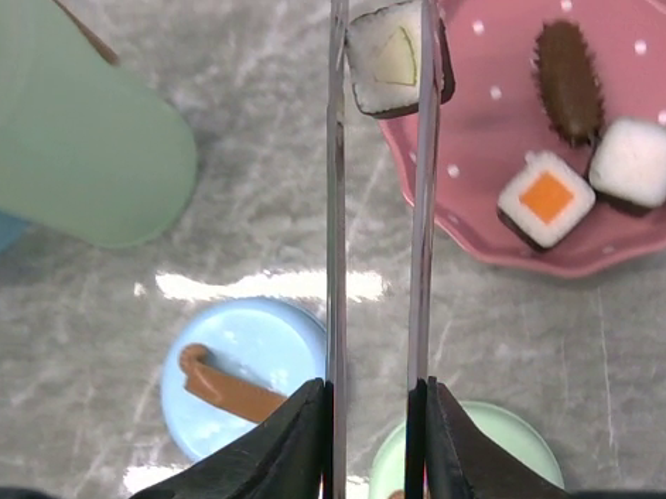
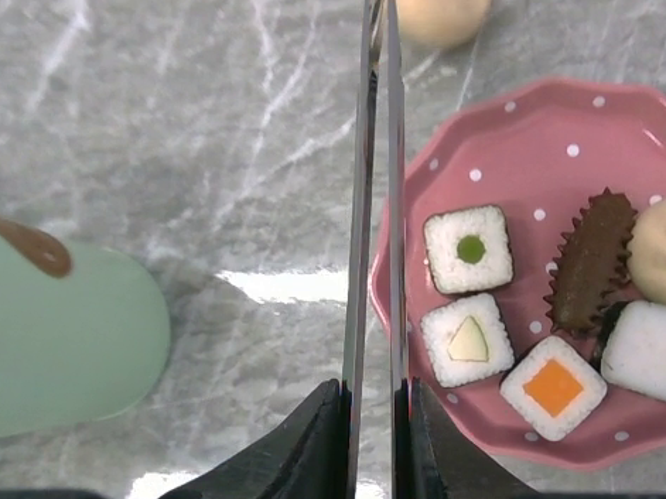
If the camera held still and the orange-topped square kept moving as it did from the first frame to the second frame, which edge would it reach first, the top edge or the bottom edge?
the bottom edge
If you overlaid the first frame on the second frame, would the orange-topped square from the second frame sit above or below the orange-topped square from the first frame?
below
